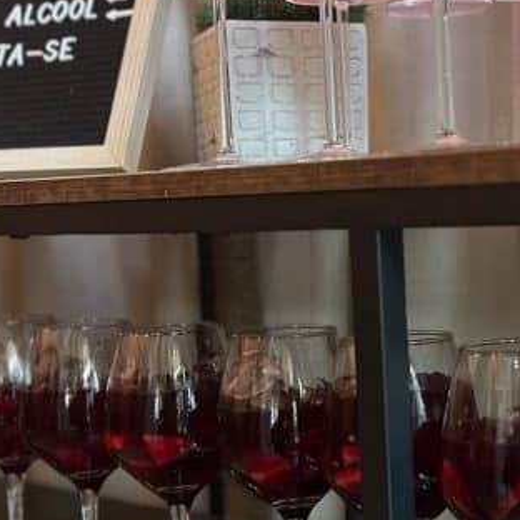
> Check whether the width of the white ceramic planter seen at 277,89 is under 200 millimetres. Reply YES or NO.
YES
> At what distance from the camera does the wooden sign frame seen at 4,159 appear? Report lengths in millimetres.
1278 millimetres
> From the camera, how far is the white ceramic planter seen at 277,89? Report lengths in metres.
1.203 metres
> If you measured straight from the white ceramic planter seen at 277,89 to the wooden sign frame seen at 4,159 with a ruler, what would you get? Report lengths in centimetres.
19.1 centimetres
